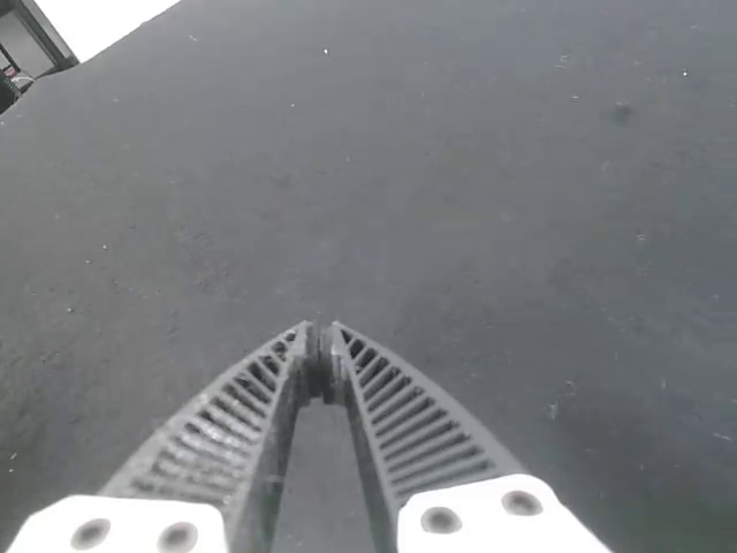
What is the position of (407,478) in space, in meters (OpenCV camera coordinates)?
(0.005, 0.035, 0.091)

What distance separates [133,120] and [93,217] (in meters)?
0.08

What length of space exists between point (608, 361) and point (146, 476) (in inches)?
5.90

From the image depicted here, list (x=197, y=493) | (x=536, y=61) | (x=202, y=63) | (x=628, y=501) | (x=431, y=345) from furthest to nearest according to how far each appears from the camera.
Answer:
(x=202, y=63)
(x=536, y=61)
(x=431, y=345)
(x=628, y=501)
(x=197, y=493)

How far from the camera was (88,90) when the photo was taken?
377 millimetres

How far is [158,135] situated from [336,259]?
169 mm

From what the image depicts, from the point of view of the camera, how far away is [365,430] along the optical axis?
103mm

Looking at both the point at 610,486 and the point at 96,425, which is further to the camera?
the point at 96,425

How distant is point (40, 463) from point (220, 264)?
11.1cm

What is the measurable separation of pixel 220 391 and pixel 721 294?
0.17 m

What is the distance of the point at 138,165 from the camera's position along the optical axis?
312mm

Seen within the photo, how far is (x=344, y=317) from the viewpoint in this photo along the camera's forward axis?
21.7cm

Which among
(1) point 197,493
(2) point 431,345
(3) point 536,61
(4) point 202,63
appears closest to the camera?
(1) point 197,493

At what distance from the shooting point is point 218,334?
22.8cm

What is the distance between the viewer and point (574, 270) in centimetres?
20.2

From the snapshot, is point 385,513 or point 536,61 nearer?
point 385,513

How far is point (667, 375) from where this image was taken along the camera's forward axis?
0.17m

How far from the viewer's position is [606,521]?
154 millimetres

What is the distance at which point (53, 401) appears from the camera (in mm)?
230

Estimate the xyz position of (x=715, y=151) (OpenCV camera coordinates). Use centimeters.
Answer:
(13.9, -5.2, 21.6)

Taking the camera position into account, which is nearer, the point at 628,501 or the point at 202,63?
the point at 628,501

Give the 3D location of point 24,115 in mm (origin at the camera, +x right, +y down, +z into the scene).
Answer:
(-261, -118, 381)

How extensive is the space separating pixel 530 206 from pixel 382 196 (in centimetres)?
6.9
